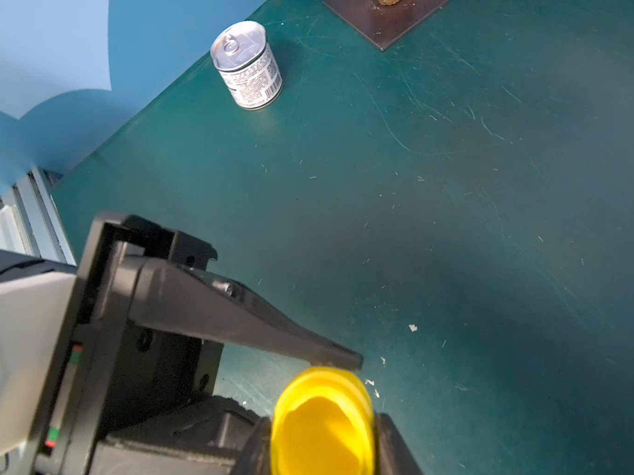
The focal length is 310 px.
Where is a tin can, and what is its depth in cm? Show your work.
Pixel: (247, 65)
Edges: (220, 75), (273, 56)
Size in the image = sqrt((273 - 220)^2 + (75 - 56)^2) = 56 px
True size: about 7.0 cm
Depth = focal length * true size / size in the image = 310 * 7.0 / 56 = 38.8 cm
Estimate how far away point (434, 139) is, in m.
0.349
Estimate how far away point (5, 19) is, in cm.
37.9
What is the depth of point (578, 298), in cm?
26.5
